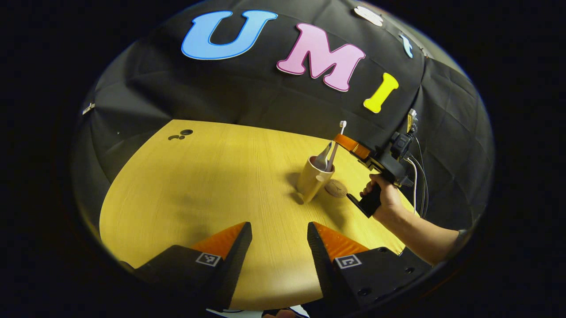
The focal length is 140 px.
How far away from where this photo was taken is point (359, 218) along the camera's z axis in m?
0.347

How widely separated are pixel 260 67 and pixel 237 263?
1.947 ft

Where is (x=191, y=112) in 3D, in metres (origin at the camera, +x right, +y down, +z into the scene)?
(-0.398, -0.255, 0.496)

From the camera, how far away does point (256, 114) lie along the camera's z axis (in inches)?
23.04

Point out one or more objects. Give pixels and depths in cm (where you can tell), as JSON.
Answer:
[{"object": "worktop", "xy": [199, 190], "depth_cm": 28.8}, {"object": "cup", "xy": [313, 177]}, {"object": "toothpaste", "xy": [323, 157], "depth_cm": 33.7}, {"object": "coaster", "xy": [337, 188], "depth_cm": 43.7}]

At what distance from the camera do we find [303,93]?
1.728 feet

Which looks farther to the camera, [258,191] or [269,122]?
[269,122]

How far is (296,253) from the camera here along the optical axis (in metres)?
0.228

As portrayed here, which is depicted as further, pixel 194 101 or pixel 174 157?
pixel 194 101

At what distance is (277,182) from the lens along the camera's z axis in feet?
1.281

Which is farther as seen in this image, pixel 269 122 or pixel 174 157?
pixel 269 122

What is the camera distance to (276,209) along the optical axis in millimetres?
311

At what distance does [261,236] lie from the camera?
243mm

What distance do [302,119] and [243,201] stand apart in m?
0.505

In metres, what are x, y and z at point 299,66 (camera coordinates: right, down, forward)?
(0.066, -0.425, 0.419)

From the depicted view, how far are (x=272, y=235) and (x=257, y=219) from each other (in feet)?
0.167

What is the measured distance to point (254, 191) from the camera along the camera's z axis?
1.111ft

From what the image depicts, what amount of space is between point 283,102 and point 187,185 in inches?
19.87
